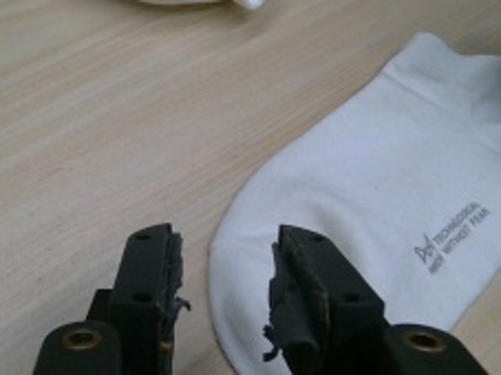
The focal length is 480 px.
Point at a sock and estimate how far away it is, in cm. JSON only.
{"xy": [424, 177], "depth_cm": 17.8}
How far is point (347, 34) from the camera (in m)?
0.22
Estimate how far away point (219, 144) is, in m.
0.17
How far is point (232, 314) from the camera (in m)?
0.14
